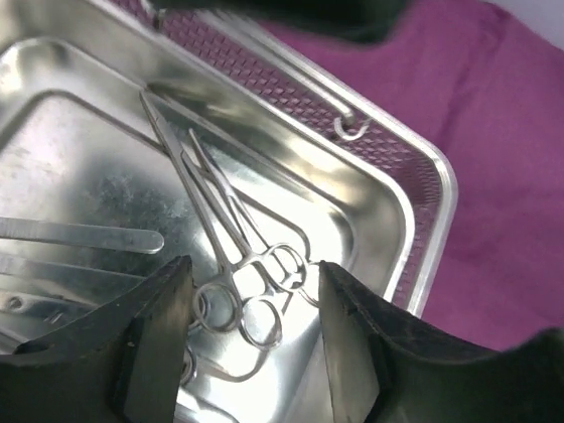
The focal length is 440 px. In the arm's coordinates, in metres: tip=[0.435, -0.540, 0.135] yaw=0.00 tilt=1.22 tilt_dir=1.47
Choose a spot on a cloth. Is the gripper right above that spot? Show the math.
Cloth: pixel (561, 142)
Where the gripper would land: (207, 304)
Offset right in the picture ≈ 0.292 m
Offset up in the picture ≈ 0.145 m
Picture right, in the arm's axes = (cos(yaw), sin(yaw)) = (cos(0.00), sin(0.00)) = (1.000, 0.000)
Picture up, in the arm's axes = (-sin(yaw), cos(yaw)) = (0.000, 1.000)
Move = offset right * picture right + offset up * picture up = 0.292 * (1.000, 0.000) + 0.145 * (0.000, 1.000) = (0.292, 0.145) m
Goal = tip + move = (0.435, -0.540) + (0.292, 0.145) = (0.727, -0.395) m
Length of the move = sqrt(0.292^2 + 0.145^2) = 0.326 m
Lined up (within 0.02 m)? 0.326 >= 0.02, so no
